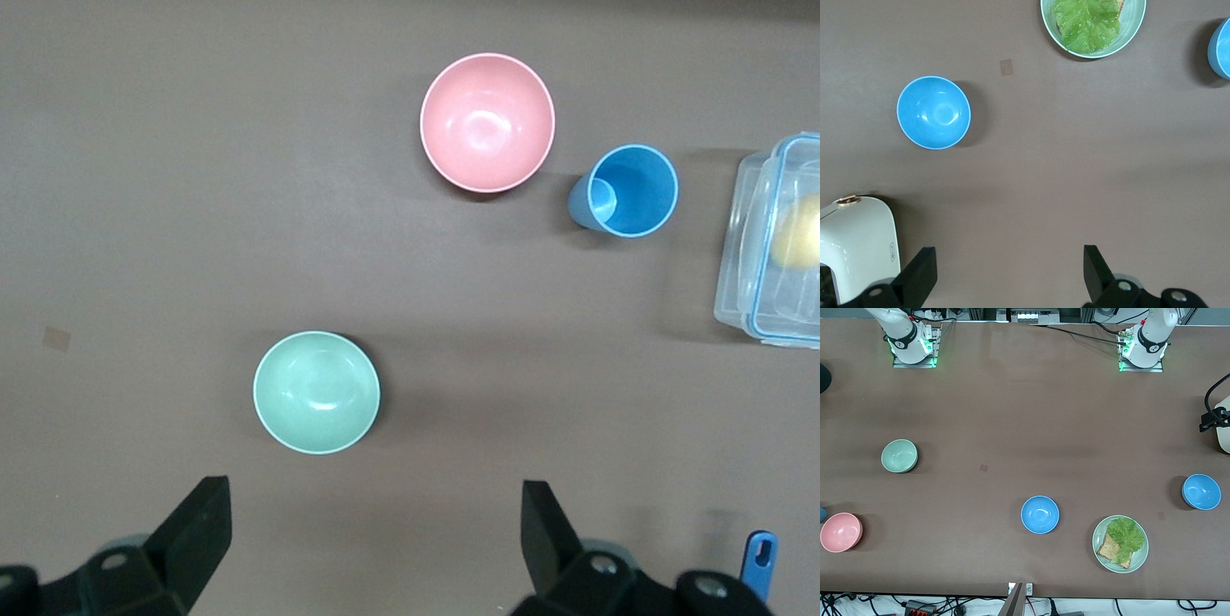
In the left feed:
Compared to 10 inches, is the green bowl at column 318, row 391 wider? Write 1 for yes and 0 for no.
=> 0
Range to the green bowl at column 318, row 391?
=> 575 millimeters
